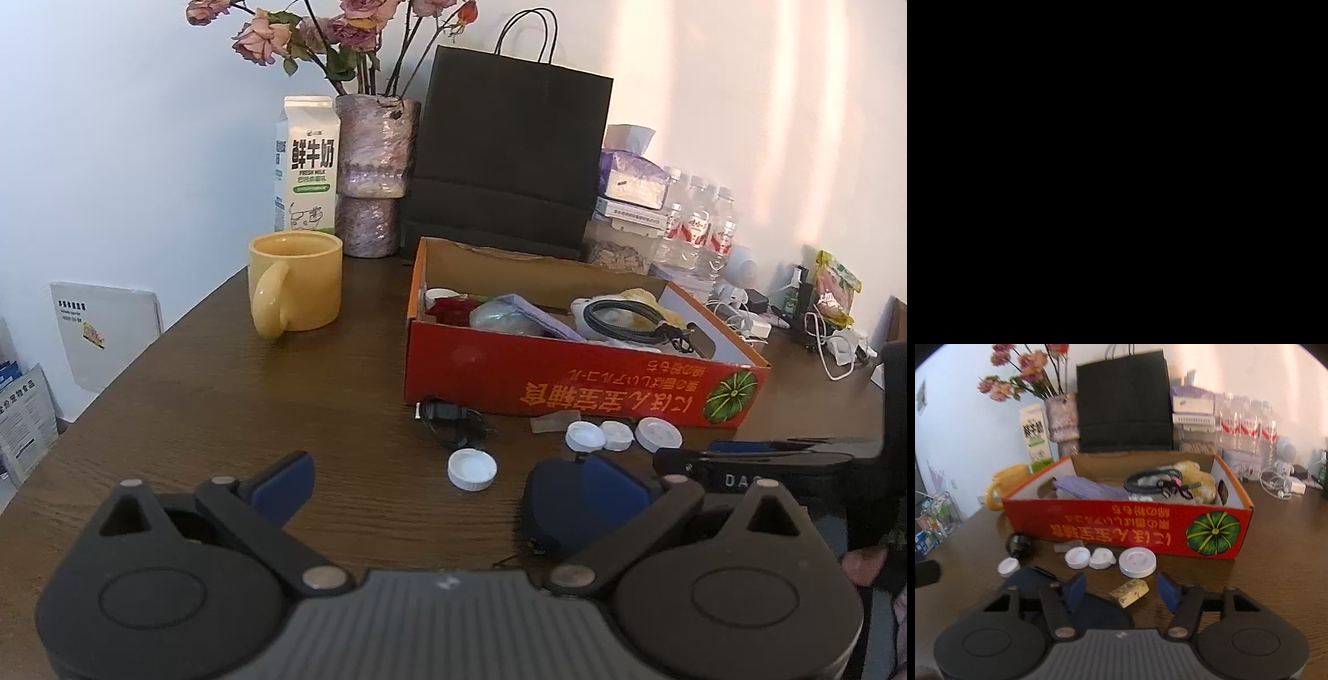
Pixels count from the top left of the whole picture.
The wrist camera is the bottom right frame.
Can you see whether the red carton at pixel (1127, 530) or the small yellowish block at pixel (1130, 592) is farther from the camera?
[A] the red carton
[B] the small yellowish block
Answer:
A
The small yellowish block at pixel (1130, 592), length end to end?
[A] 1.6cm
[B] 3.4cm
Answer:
B
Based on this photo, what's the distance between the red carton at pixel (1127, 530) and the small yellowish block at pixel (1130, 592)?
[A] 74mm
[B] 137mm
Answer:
A
